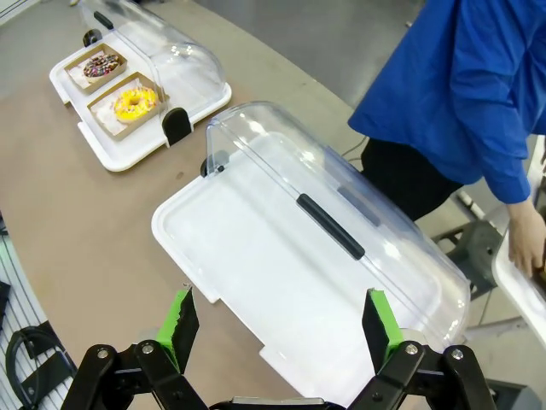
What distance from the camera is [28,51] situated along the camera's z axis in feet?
2.20

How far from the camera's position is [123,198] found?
0.52m

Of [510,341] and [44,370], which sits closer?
[44,370]

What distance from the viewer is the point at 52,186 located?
0.51m

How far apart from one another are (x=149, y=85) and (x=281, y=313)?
536 millimetres

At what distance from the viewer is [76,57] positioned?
61.7 centimetres

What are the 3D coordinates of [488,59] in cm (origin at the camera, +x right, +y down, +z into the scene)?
(28.0, -19.8, 29.7)

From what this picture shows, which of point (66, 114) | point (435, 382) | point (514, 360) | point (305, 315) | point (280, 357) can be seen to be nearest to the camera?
point (435, 382)

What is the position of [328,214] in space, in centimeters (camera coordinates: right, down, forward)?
(5.9, 0.3, 32.5)

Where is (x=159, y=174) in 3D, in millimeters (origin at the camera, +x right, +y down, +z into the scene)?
(-211, -69, 544)

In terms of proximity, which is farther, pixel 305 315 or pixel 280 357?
pixel 305 315

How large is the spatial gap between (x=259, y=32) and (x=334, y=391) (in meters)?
2.18

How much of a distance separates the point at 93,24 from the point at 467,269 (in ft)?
5.40

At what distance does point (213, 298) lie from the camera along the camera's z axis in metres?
0.44

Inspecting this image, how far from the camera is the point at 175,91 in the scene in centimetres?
49.5

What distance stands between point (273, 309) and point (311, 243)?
0.13 metres

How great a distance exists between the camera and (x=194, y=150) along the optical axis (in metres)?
0.57

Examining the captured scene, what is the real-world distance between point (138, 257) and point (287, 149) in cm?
30.3

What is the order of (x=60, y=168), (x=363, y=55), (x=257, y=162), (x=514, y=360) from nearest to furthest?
(x=257, y=162) → (x=60, y=168) → (x=514, y=360) → (x=363, y=55)

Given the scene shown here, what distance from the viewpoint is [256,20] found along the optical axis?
200.3 centimetres

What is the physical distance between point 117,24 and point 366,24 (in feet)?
7.81

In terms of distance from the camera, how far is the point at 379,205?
0.37 m
